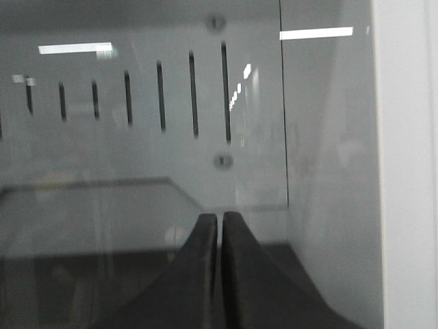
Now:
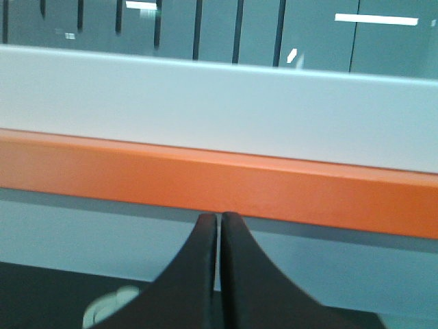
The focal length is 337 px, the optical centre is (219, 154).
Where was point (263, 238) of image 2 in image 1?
hidden
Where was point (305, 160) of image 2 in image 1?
hidden
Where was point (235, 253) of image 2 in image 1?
on the gripper
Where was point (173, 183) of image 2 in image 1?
hidden
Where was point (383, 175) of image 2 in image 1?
hidden
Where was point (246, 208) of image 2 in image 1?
hidden
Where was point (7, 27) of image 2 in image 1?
[0, 126]
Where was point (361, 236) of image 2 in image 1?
hidden
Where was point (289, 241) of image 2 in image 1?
hidden
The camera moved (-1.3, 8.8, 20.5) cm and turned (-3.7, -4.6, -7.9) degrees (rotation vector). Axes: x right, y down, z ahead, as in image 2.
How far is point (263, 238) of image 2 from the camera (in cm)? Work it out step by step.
Match in image 1: hidden, so can't triangulate
Depth ≈ 18.4 cm
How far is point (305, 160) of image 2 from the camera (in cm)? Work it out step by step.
Match in image 1: hidden, so can't triangulate
Depth ≈ 19.9 cm
